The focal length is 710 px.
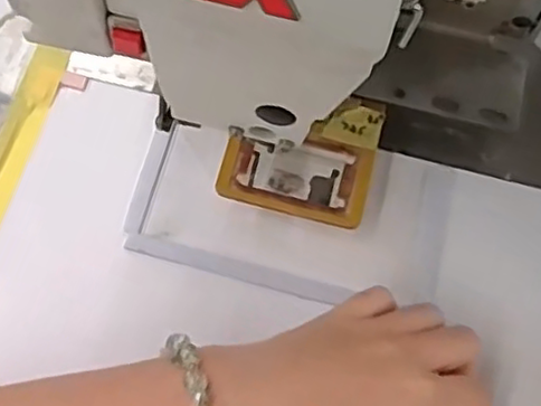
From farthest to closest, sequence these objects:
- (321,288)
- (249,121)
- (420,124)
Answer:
(420,124) > (321,288) > (249,121)

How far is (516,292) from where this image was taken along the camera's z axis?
1.340 feet

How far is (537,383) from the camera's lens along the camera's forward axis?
15.36 inches

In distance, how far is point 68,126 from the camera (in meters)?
0.429

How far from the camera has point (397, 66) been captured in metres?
0.427

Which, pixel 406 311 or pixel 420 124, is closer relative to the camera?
pixel 406 311

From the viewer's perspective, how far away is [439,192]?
0.427m

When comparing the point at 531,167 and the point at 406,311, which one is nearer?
the point at 406,311

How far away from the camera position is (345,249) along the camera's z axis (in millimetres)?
409

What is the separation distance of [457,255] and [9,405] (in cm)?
24.9

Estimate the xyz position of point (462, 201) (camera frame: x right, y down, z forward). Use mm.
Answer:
(105, -2, 426)

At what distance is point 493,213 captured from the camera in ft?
1.389

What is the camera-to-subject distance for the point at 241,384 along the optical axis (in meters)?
0.306

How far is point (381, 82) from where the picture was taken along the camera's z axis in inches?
16.61

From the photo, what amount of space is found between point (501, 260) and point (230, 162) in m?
0.156

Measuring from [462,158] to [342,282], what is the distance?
0.106m

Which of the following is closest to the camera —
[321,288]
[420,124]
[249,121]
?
[249,121]

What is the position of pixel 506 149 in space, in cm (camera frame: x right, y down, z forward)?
(13.4, -3.2, 43.9)

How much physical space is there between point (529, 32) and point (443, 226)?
4.66 inches

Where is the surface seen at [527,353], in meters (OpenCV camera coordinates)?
(0.129, 0.077, 0.396)

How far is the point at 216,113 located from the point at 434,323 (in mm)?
144
